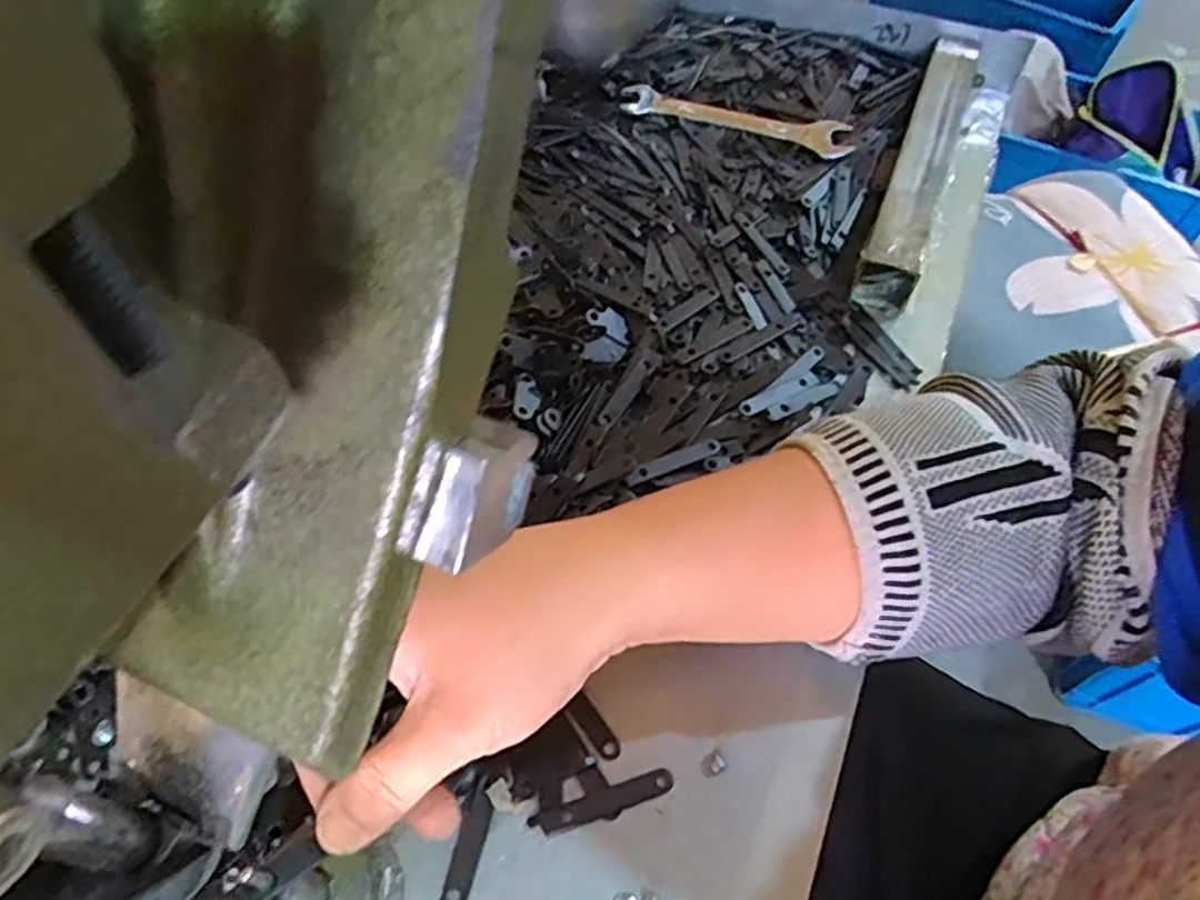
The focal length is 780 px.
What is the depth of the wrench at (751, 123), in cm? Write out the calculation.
Opposite edges: (621, 104), (856, 148)
Physical span parallel to the image plane ≈ 15.0 cm
Span in pixels = √((856 - 621)² + (148 - 104)²) = 239 px
Distance = focal length × physical span / span in pixels = 780 × 15.0 / 239 = 49.0 cm
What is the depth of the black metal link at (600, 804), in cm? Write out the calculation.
Opposite edges: (527, 819), (674, 783)
Physical span parallel to the image plane ≈ 5.5 cm
Span in pixels = √((674 - 527)² + (819 - 783)²) = 151 px
Distance = focal length × physical span / span in pixels = 780 × 5.5 / 151 = 28.4 cm
